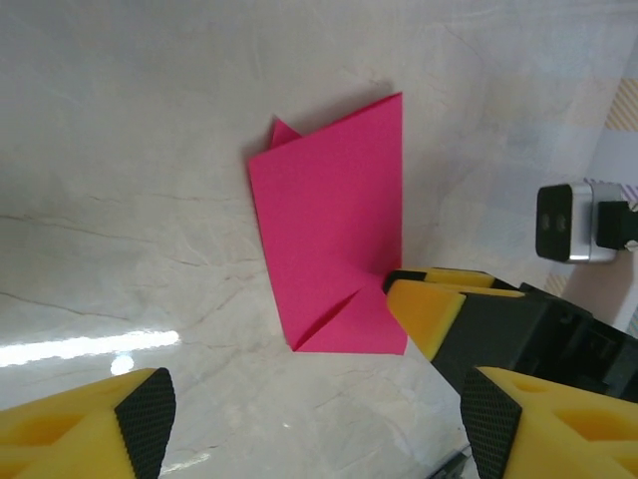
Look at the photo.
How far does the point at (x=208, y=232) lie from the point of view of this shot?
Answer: Estimated at 139 mm.
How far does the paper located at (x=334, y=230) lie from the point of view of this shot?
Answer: Estimated at 187 mm.
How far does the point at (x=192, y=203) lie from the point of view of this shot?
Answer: Estimated at 131 mm.
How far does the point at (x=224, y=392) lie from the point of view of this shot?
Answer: Estimated at 169 mm.
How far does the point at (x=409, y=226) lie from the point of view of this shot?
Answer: Estimated at 245 mm.
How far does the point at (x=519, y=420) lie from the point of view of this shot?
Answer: Estimated at 68 mm.
